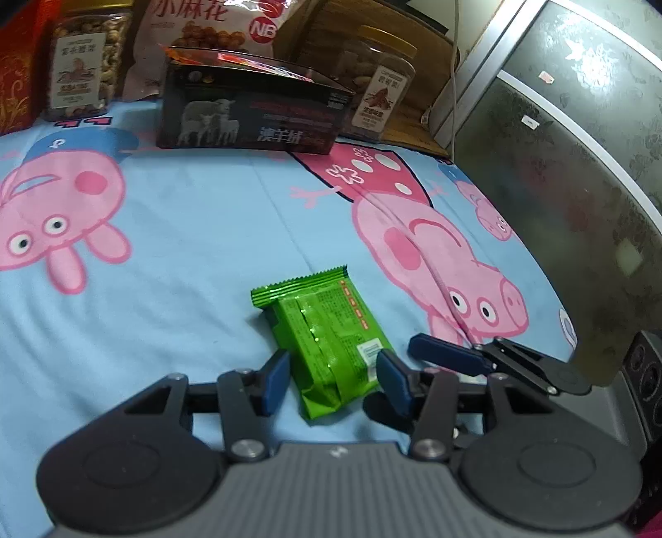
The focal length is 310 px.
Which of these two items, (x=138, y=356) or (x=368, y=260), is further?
(x=368, y=260)

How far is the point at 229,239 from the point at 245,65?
0.641ft

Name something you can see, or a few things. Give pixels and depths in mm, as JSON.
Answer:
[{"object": "cartoon-pig bedsheet", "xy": [186, 248], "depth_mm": 182}, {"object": "dark box", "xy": [252, 112], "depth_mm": 259}, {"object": "green snack packet", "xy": [331, 335], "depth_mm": 155}]

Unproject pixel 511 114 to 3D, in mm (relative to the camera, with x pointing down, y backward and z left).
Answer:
(-372, -520, -378)

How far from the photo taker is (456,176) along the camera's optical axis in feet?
1.749

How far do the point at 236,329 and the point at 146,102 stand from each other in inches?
13.68

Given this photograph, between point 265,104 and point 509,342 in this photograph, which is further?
point 265,104

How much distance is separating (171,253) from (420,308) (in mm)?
192

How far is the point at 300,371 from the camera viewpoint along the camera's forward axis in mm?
147

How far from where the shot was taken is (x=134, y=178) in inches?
7.81

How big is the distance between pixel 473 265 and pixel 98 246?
357mm

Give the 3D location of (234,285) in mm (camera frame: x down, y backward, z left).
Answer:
(1, -182, 64)

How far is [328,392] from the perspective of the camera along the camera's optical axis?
0.142 metres

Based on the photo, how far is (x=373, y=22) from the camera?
1.285 ft

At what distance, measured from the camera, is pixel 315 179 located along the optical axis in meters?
0.299

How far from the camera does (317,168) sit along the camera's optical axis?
1.044ft

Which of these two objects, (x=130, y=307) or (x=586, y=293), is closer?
(x=130, y=307)

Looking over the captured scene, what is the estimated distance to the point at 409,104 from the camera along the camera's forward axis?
59.7 cm
